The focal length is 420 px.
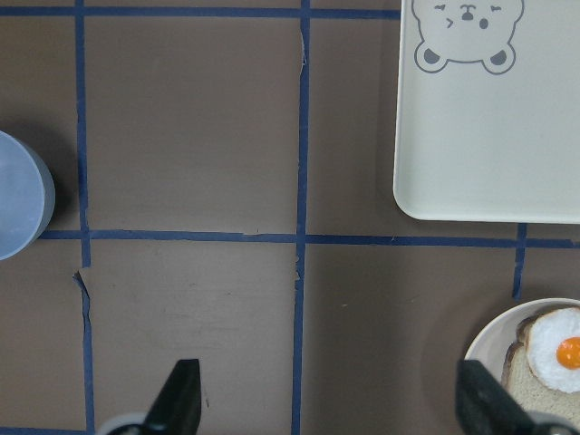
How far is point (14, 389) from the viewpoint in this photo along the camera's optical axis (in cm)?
49.0

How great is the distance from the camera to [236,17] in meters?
0.443

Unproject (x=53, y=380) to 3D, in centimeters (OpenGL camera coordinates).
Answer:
(-27.8, -18.8, -48.8)

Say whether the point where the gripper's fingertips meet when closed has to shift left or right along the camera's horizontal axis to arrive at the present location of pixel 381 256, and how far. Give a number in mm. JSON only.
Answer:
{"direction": "right", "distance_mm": 86}

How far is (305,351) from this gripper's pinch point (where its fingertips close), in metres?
0.330

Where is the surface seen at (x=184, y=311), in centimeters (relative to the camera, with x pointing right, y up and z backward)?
(-12.2, -10.4, -47.6)

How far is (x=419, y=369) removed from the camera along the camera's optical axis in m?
0.476

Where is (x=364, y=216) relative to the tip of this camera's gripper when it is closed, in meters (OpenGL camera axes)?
(0.067, 0.061, -0.300)

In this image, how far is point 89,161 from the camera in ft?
1.516

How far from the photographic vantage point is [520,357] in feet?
1.490

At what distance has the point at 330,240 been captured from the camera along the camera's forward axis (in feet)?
1.523

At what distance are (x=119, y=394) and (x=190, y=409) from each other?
419mm

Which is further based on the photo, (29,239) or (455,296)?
(455,296)

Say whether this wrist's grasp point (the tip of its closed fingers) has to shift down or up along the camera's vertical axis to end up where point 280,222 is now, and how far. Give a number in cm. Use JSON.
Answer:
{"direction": "up", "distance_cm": 5.4}

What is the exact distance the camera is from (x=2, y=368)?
19.21 inches

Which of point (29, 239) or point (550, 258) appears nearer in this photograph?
point (29, 239)

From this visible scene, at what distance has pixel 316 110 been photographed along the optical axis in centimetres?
45.1

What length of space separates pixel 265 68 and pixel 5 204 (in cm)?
32.0

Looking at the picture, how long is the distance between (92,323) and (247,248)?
199 mm

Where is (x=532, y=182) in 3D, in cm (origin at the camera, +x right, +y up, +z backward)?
(25.7, 3.9, -45.0)

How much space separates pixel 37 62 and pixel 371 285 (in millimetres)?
438

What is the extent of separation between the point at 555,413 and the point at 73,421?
0.553 m

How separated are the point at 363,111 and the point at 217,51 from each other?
0.552ft

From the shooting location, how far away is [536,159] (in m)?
0.447
